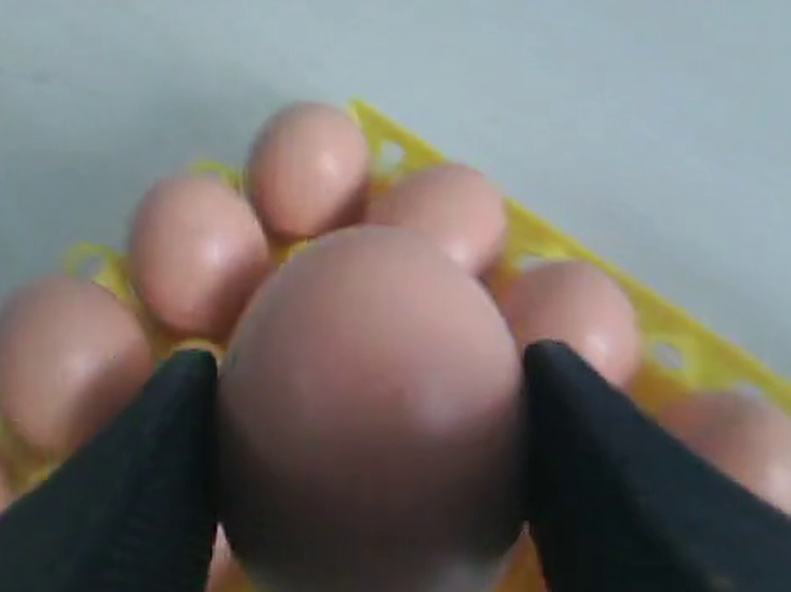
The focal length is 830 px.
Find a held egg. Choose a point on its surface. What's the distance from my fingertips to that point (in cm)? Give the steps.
Where the fingertips would meet: pixel (367, 410), depth ≈ 12.0 cm
Held egg: pixel (367, 309), depth ≈ 10.1 cm
Forward = object depth − fingertip depth = 10.1 − 12.0 = -1.9 cm
Right of the fingertips ≈ 0.0 cm
Down from the fingertips ≈ -1.7 cm
Distance = √(forward² + right² + down²) = √((-1.9)² + 0.0² + (-1.7)²) = 2.5 cm
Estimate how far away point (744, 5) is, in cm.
43.4
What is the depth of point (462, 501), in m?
0.096
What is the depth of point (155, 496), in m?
0.087
